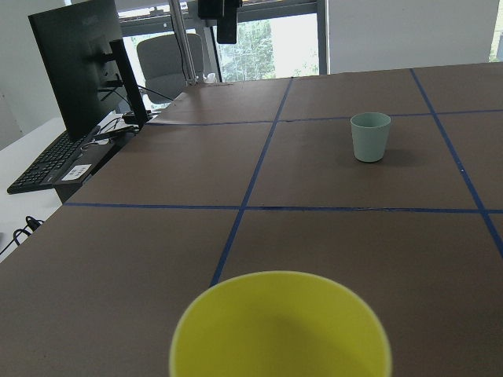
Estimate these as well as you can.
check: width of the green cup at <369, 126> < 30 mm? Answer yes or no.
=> no
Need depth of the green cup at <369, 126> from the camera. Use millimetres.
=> Somewhere near 766 mm.
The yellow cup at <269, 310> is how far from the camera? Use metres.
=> I'd say 0.168 m.
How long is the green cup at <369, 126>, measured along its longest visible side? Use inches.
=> It comes to about 4.1 in.
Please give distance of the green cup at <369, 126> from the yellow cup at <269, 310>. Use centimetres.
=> roughly 67.2 cm
